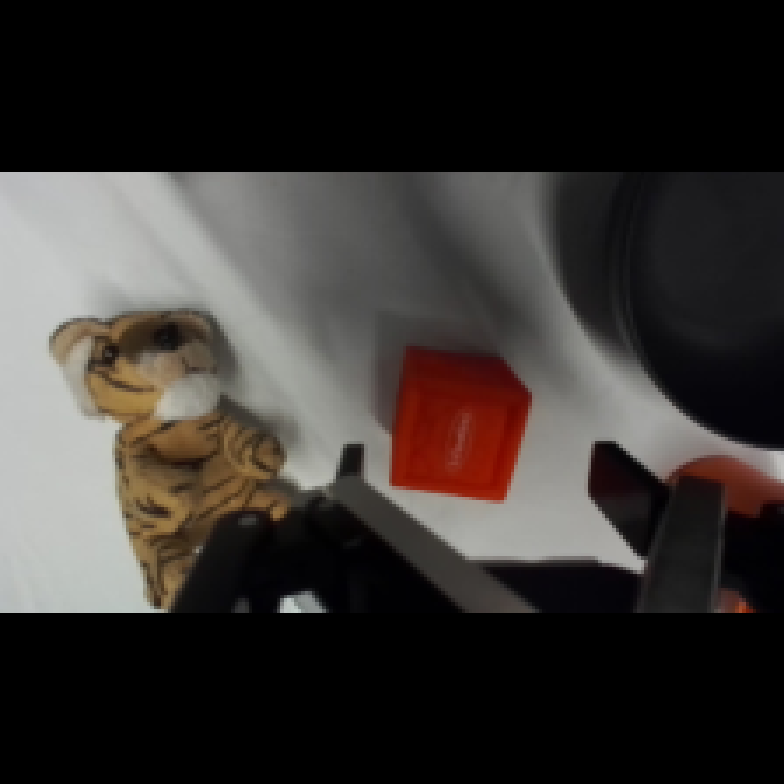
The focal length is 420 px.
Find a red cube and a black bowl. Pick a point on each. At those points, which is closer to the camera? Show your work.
Red cube: at (460, 421), depth ≈ 19.3 cm
Black bowl: at (691, 288), depth ≈ 21.5 cm
Comparison: 19.3 < 21.5
Answer: red cube
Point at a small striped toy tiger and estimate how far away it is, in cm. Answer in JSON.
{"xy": [166, 428], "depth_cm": 20.4}
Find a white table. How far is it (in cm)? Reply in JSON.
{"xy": [316, 264], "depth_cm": 21.6}
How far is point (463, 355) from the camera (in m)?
0.229
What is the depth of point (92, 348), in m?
0.189
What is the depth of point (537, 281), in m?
0.217
